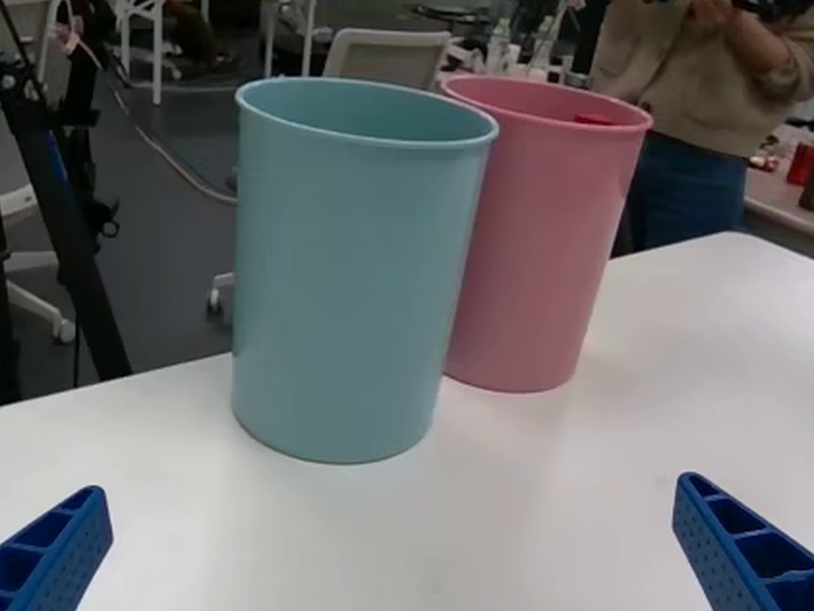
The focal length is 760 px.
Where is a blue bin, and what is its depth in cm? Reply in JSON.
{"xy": [354, 234], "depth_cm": 39.4}
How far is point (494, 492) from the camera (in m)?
0.47
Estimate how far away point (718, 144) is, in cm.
135.0
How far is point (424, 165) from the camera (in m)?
0.38
